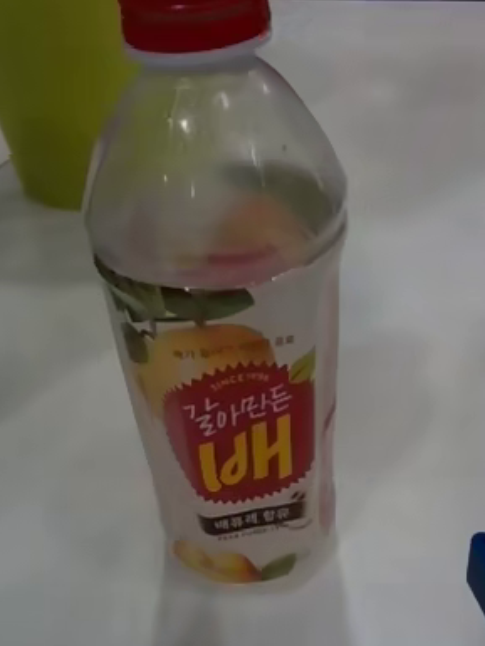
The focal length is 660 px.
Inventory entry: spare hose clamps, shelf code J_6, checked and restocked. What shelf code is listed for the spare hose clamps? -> J_6
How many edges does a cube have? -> 12 edges
Which of the surface at (195, 546) and the bottle at (220, 269) is at the front, depth-wise? -> the bottle at (220, 269)
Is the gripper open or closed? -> No gripper is visible
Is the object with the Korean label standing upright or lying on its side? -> It is standing upright.
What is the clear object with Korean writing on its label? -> It is a plastic drink bottle.
